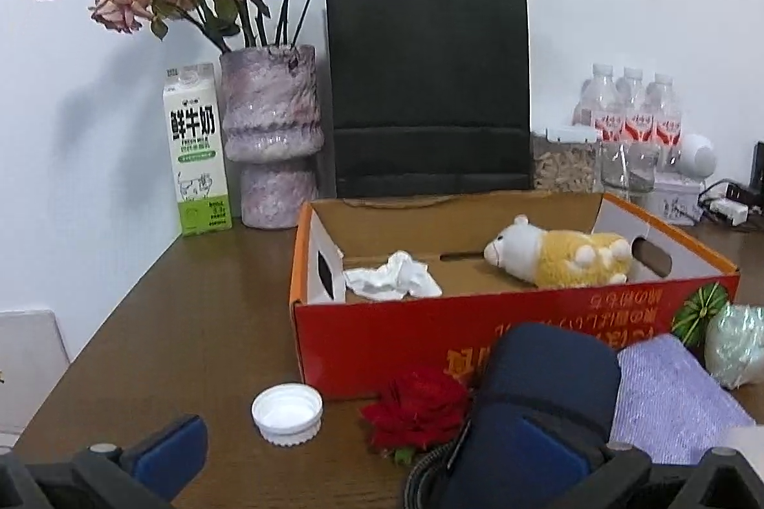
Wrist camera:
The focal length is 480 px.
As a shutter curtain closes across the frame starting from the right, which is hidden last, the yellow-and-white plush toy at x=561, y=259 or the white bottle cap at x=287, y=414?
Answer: the white bottle cap
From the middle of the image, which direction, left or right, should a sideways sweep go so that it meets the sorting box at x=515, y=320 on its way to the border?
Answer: right
